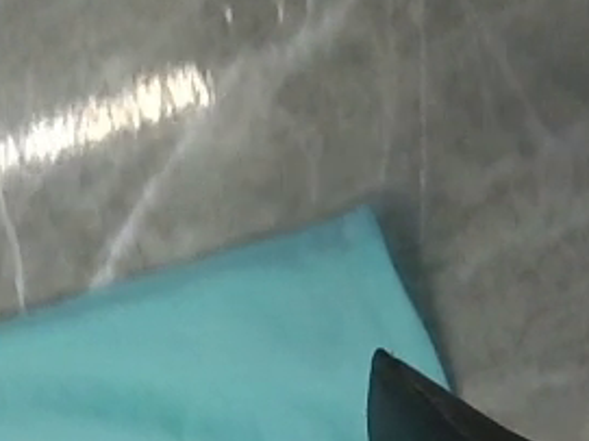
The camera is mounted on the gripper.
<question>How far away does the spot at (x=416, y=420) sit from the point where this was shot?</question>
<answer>roughly 4.6 inches</answer>
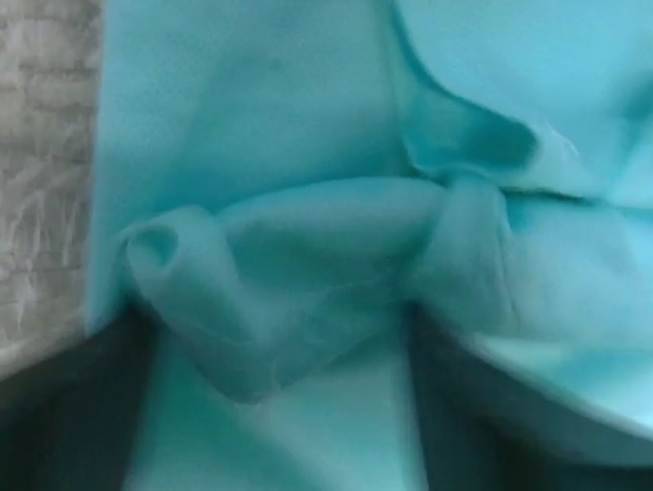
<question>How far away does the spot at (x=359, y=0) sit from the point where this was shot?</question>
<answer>roughly 5.3 inches</answer>
